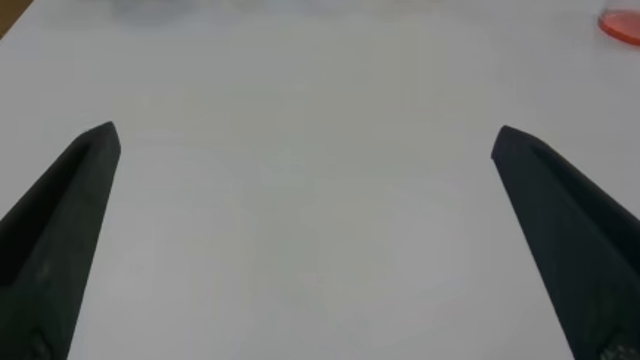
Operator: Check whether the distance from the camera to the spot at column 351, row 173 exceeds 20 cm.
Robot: Yep
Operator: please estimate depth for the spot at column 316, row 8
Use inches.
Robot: 18.7 in
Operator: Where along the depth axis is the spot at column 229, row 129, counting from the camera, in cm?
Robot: 33.5 cm
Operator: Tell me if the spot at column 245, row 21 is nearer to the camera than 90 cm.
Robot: Yep
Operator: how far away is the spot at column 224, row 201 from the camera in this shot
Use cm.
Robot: 28.7 cm
